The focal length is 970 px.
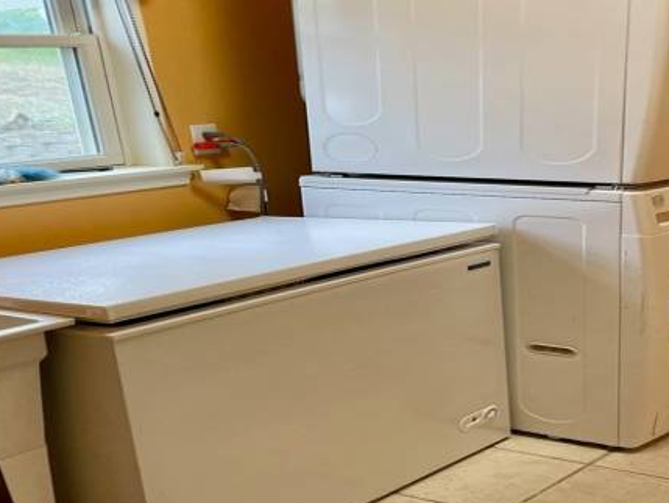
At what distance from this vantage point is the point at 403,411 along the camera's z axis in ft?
7.82

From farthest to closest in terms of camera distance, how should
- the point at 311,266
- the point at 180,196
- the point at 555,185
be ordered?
the point at 180,196
the point at 555,185
the point at 311,266

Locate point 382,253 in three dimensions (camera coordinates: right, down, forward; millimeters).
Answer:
(114, 5, 2315)

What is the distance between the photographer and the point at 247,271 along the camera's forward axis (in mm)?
2063

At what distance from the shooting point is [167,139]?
3078 millimetres

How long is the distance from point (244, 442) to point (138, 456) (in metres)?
0.26

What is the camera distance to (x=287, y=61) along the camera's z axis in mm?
3462

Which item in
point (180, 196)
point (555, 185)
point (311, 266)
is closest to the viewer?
point (311, 266)

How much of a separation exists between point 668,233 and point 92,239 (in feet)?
5.28

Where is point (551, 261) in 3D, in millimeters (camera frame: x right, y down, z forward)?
(572, 26, 2587)

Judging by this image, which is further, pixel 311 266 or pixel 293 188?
pixel 293 188

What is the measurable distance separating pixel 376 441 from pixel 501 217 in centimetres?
72

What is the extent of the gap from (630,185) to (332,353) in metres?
0.86

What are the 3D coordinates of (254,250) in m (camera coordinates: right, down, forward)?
(-0.19, 0.00, 2.36)

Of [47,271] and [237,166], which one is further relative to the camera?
[237,166]

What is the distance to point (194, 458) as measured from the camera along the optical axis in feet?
6.34

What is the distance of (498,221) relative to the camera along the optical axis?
266 cm

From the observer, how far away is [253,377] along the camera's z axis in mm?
2040

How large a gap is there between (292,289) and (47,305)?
523 mm

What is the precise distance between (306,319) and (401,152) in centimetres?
83

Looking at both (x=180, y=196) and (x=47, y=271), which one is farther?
(x=180, y=196)

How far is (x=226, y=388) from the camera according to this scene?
1988 millimetres

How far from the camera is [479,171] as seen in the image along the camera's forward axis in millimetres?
2675
